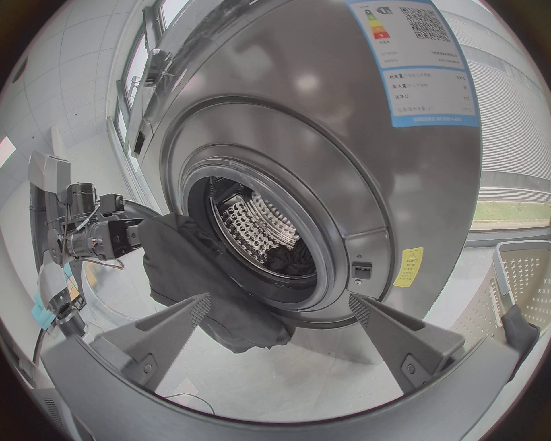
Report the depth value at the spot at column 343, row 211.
12.4 cm
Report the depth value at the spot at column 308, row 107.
8.6 cm
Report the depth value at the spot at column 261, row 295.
32.9 cm
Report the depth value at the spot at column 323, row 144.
9.9 cm
